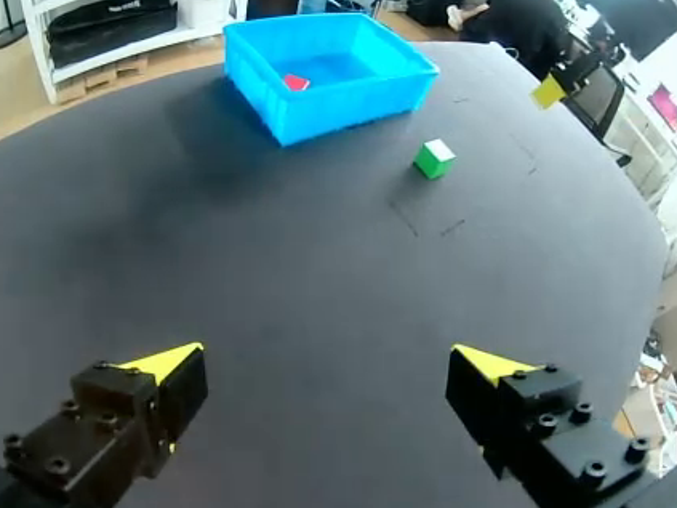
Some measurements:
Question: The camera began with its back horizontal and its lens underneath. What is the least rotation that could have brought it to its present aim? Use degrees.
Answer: approximately 31°

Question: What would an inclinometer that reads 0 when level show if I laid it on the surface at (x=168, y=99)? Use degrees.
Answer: approximately 0°

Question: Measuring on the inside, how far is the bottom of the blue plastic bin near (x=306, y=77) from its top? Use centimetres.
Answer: approximately 6.6cm

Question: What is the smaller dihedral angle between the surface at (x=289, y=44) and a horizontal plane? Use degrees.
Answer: approximately 84°

